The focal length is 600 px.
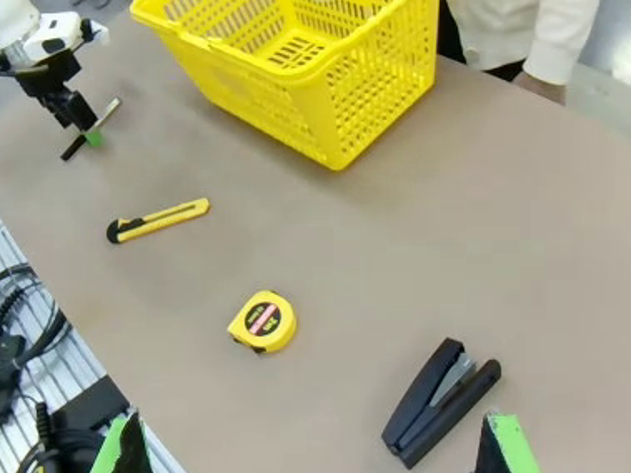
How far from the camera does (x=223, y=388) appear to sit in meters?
0.59

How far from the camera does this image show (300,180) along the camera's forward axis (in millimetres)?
732

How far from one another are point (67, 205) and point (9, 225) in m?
0.11

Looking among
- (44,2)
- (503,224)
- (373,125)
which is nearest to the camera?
(503,224)

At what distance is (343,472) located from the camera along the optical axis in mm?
513

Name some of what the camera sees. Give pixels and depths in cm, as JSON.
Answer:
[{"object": "stapler", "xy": [440, 398], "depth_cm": 50.4}]

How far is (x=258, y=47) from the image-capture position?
2.909ft

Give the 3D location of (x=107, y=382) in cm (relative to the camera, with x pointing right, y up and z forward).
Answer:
(-29.1, -20.4, 79.7)

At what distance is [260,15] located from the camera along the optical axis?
868 mm

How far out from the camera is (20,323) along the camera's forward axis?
0.92 metres

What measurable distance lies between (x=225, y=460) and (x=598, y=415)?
34.8 cm

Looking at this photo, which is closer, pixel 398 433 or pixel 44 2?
pixel 398 433

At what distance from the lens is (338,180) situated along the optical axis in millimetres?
715

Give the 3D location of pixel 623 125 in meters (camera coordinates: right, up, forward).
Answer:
(1.007, 0.362, 1.778)

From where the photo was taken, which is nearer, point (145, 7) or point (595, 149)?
point (595, 149)

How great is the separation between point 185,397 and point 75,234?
0.32 m

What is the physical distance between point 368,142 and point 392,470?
1.248 ft

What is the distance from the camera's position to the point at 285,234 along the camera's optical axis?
690 mm
